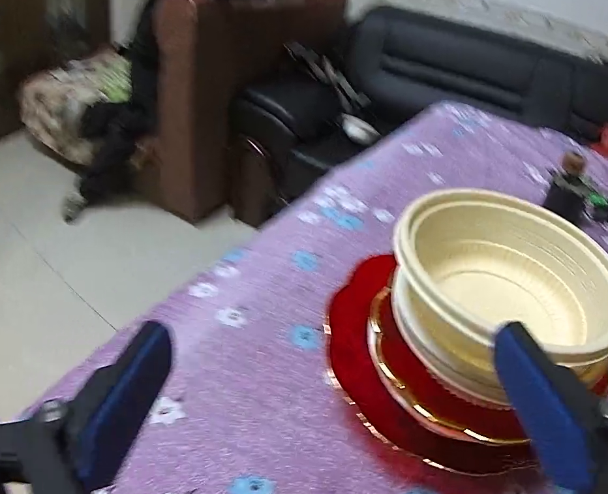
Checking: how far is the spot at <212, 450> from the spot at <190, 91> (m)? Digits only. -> 1.23
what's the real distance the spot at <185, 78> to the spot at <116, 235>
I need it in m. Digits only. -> 0.72
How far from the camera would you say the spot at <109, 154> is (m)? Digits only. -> 1.51
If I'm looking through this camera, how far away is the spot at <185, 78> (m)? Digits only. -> 1.20
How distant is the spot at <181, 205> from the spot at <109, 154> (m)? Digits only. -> 0.39
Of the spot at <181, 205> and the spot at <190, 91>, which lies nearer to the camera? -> spot at <190, 91>
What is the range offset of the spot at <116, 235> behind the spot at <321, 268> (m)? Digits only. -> 1.18
